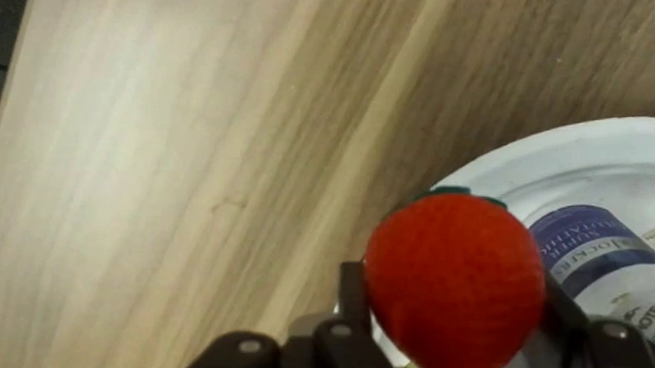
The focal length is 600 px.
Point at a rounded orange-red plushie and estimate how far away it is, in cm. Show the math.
Location: (453, 266)
Opposite edges: (394, 342), (516, 220)
Apparent size = √((516 − 394)² + (342 − 220)²) = 173 px
Real size ≈ 4.2 cm
Distance from the camera = focal length × real size ÷ apparent size = 600 × 4.2 ÷ 173 = 14.6 cm
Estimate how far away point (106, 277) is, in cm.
24.2
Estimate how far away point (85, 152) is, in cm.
22.3
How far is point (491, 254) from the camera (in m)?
0.14
